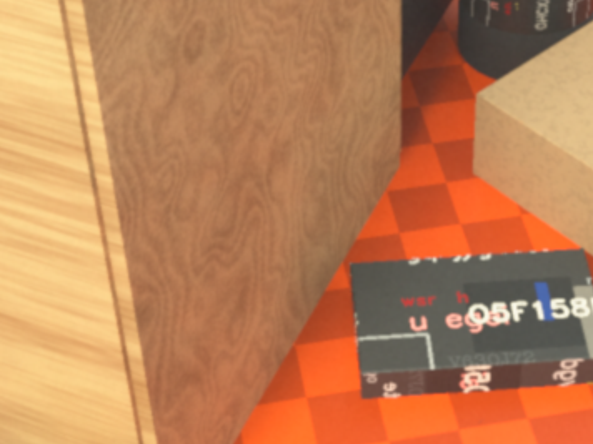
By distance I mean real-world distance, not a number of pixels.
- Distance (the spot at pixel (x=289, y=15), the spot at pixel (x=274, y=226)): 11cm
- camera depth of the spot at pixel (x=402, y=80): 97cm
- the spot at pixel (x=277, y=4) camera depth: 67cm
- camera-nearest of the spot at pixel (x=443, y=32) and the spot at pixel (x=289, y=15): the spot at pixel (x=289, y=15)
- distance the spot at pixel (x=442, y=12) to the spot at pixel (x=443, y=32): 2cm
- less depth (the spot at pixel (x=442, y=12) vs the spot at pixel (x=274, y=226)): the spot at pixel (x=274, y=226)
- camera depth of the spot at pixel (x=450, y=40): 100cm
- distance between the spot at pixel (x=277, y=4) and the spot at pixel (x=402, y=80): 31cm
